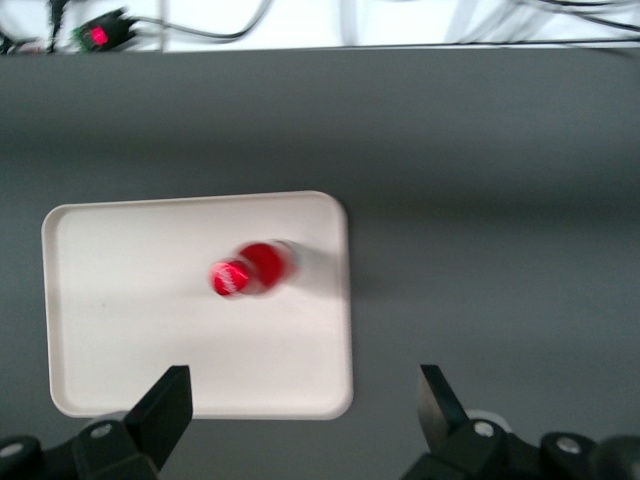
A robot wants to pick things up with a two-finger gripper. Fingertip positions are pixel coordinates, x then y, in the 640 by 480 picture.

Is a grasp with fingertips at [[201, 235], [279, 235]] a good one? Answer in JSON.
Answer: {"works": false, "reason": "misses"}

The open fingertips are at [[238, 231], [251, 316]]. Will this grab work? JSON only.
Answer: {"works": true}

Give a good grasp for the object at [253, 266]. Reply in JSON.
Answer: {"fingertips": [[243, 235], [248, 313]]}

